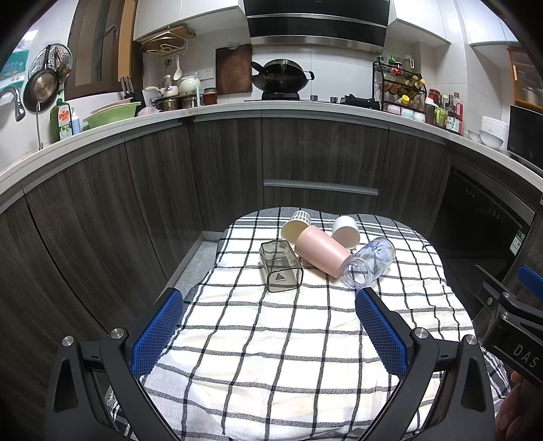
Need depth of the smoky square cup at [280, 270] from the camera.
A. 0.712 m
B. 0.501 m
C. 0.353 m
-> C
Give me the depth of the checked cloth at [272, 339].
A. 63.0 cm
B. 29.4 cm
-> B
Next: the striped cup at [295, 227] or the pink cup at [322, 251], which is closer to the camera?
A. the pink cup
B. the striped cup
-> A
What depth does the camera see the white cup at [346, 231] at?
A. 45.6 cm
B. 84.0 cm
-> A
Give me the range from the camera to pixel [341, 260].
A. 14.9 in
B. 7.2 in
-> A
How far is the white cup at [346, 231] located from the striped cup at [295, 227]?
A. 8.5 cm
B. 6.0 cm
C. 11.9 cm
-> C
